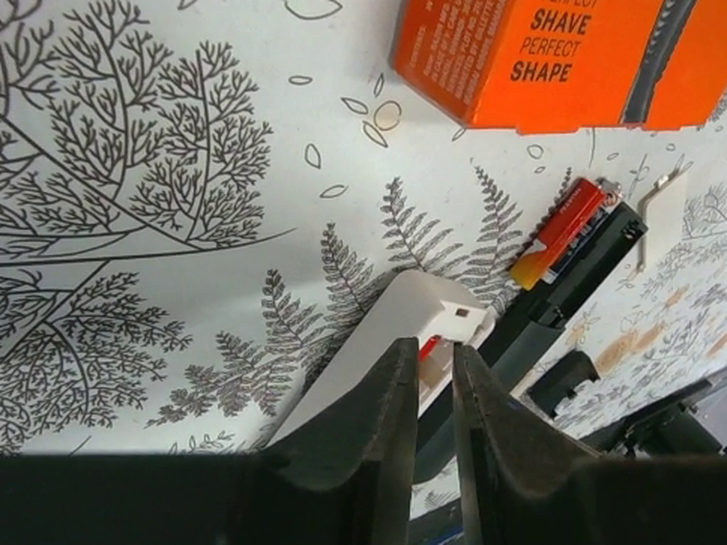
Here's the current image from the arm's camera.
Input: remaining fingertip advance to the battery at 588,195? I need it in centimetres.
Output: about 6.8 centimeters
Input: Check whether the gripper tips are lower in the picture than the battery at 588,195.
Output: yes
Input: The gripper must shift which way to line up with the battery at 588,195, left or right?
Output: right
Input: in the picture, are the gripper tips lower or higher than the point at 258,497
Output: higher
